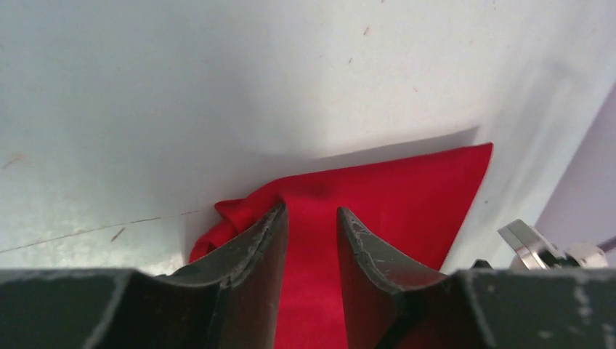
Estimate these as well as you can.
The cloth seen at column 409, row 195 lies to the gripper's right.
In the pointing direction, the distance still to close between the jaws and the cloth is 4.2cm.
